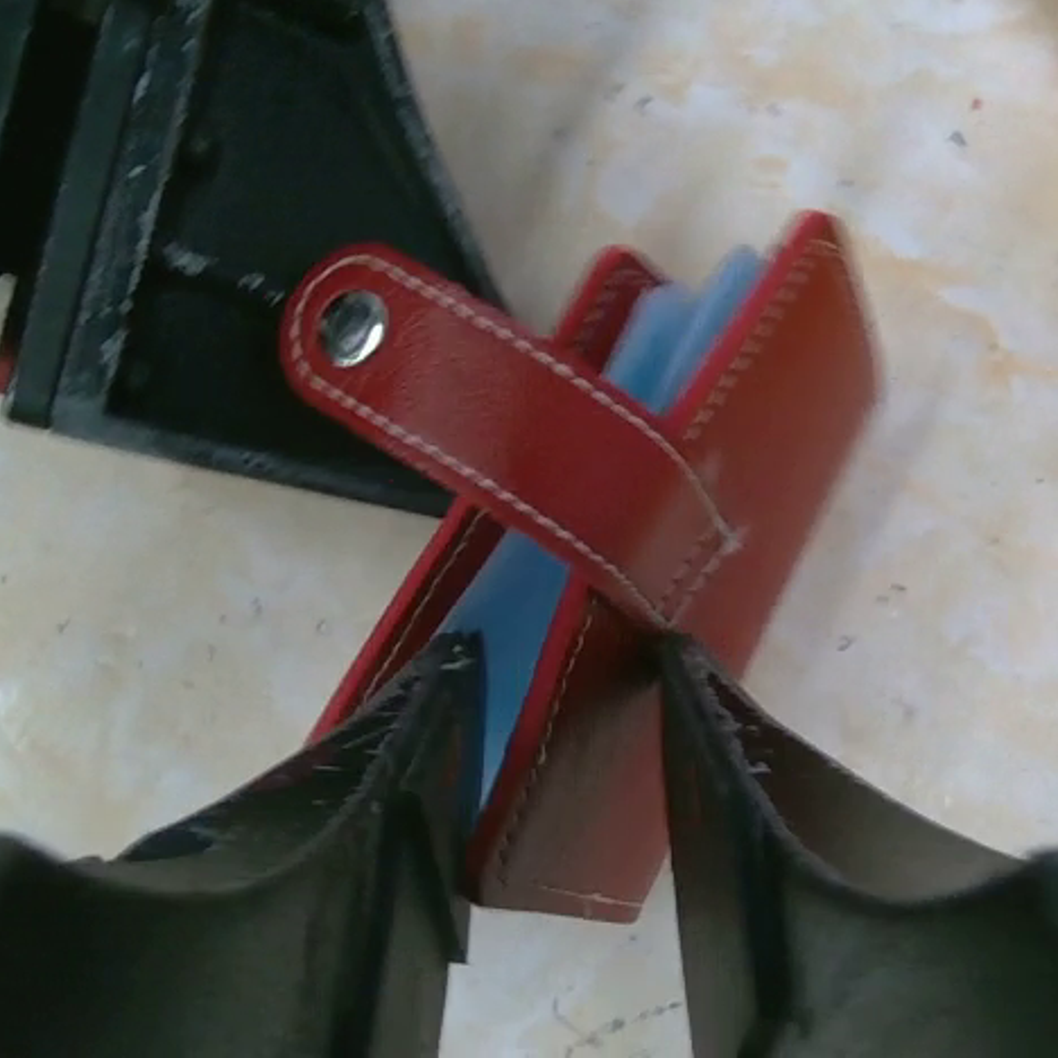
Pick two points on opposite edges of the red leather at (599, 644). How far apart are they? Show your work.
Real size ≈ 10.5 cm
Edges: (574, 303), (620, 919)
Size in the image = √((620 - 574)² + (919 - 303)²) = 618 px
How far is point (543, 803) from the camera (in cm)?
13.0
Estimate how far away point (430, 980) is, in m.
0.112
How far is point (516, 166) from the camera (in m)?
0.209
